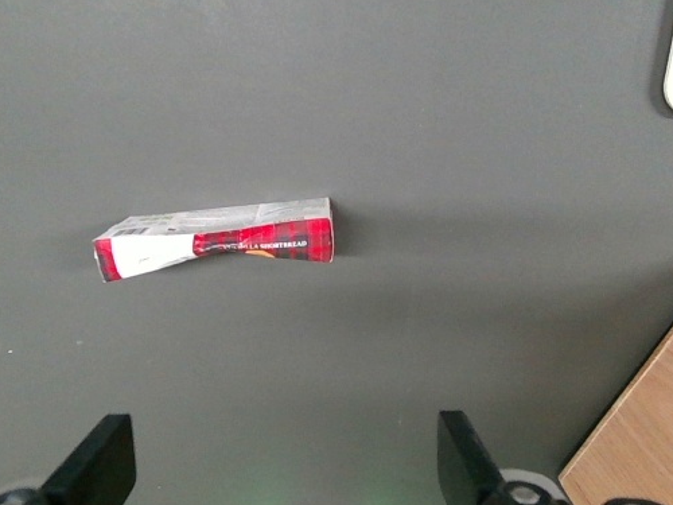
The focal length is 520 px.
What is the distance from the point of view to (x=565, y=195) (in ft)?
1.835

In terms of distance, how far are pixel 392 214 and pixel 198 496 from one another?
1.450ft

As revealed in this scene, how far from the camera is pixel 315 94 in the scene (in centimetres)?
51.6

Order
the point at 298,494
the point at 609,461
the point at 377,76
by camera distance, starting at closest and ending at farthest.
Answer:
1. the point at 377,76
2. the point at 609,461
3. the point at 298,494

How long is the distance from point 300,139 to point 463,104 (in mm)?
167

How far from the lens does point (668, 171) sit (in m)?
0.555

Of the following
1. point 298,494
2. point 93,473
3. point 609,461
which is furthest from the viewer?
point 298,494

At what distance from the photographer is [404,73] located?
0.513m

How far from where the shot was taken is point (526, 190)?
1.824ft

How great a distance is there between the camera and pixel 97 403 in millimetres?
620

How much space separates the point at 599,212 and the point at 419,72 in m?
0.247

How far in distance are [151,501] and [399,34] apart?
63.5 cm

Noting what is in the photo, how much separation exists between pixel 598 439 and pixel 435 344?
0.762 ft

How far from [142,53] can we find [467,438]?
1.611 ft

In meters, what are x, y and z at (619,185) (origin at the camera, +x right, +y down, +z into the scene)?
(0.299, -0.071, 0.558)

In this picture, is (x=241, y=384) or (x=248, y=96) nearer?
(x=248, y=96)

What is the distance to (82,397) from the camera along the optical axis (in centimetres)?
61.7

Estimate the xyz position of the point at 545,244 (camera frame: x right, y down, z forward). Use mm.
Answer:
(228, -9, 576)

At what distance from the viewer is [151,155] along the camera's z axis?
0.529 m

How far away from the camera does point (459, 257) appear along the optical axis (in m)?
0.577

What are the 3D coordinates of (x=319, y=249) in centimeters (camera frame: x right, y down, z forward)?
(-1.5, -0.2, 46.1)

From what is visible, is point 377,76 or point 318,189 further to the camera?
point 318,189

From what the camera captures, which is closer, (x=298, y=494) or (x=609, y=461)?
(x=609, y=461)
